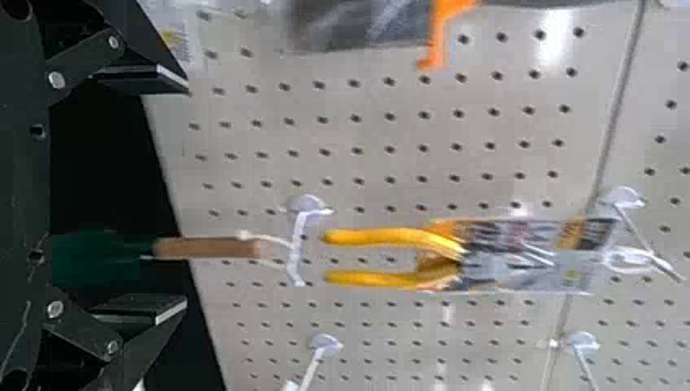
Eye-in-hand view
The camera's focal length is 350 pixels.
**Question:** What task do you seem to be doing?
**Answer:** Handling tools at a pegboard

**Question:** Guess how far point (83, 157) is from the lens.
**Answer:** About 346mm.

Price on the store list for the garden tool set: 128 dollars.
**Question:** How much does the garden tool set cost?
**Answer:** 128 dollars

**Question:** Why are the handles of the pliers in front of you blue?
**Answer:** They aren't blue; the handles are yellow.

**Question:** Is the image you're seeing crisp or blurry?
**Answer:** It's somewhat blurry, with soft edges and little fine detail.

